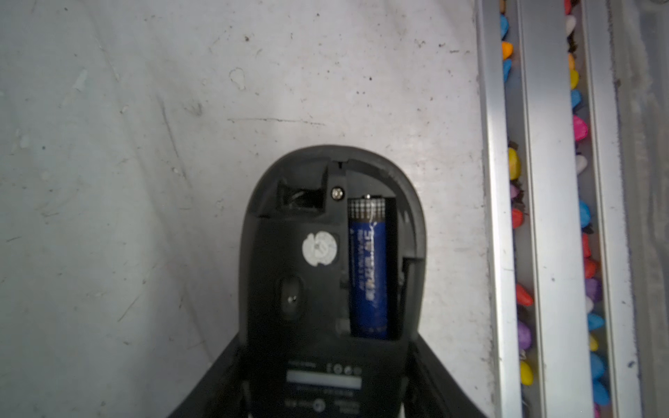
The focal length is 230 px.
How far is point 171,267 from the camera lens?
10.3cm

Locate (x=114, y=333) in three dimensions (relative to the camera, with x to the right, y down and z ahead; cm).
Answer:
(-9.3, 5.2, 10.1)

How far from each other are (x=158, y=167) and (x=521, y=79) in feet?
0.57

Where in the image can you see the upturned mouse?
(311, 289)

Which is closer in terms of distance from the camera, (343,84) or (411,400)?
(411,400)

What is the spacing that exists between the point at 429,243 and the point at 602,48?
12.0 centimetres

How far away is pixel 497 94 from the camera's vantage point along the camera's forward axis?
0.354ft

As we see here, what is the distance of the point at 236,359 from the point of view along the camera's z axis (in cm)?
6.8

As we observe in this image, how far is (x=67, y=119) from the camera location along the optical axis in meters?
0.11

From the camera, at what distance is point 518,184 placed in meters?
0.11

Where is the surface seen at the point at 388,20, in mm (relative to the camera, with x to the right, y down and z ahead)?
(28, -81, 109)

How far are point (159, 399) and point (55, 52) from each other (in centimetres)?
15.6

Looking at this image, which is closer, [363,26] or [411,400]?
[411,400]

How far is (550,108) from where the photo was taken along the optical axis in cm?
10.9

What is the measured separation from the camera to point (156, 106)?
10.8 cm

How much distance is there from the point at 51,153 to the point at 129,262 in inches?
2.38

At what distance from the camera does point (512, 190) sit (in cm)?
11.1
